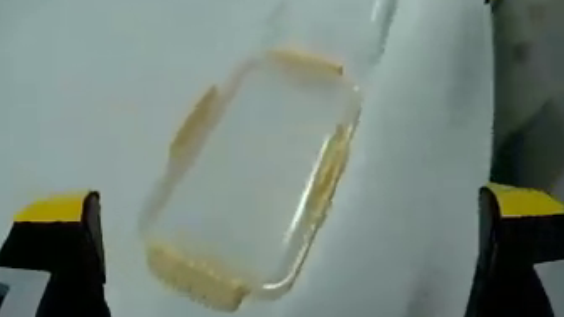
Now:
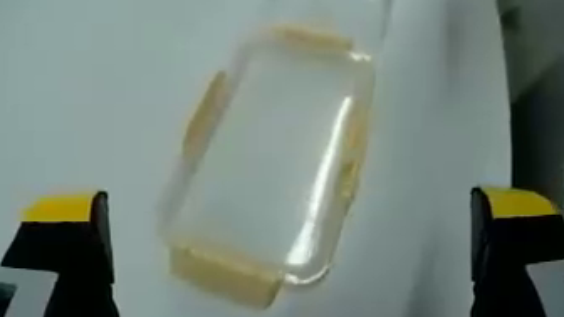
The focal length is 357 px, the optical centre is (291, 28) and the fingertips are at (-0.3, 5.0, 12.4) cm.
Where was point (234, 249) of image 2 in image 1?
[209, 255]
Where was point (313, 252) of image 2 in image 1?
[281, 261]
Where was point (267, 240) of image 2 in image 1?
[241, 248]
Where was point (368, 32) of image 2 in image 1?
[359, 62]
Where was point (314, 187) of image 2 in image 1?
[293, 202]
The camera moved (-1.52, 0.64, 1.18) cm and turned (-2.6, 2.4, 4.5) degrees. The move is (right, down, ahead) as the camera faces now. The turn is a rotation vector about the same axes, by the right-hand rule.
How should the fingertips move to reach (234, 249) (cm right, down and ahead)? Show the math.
Match in image 1: (209, 255)
Lens distortion: too large to triangulate
Estimated depth ~ 17.8 cm
Right of the camera ~ -3.3 cm
Down from the camera ~ 13.0 cm
From the fingertips = (right, down, depth) - fingertips = (-3.3, 13.0, 17.8) - (-0.3, 5.0, 12.4) = (-3.0, 8.0, 5.4) cm
Is that point where the fingertips would close? no
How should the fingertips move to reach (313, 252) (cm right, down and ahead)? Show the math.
Match in image 1: (281, 261)
Lens distortion: noticeable, but triangulation still works here
Without the rotation = (281, 261) rotated by (2.6, -2.4, -4.5) degrees = (284, 239)
Shift in x = 284 - 313 = -29 px
Pixels from centre = 284 - 291 = -7 px
Depth = (focal length * move right - pixels from centre * move ahead) / shift = (357 * (-1.52) - (-7) * 1.18) / (-29) = (-542.64 - (-8.26)) / (-29) = -534.38 / (-29) = 18.4 cm
Right of the camera ~ 1.3 cm
Down from the camera ~ 13.5 cm
From the fingertips = (right, down, depth) - fingertips = (1.3, 13.5, 18.4) - (-0.3, 5.0, 12.4) = (1.6, 8.5, 6.0) cm
Is that point where the fingertips would close? no
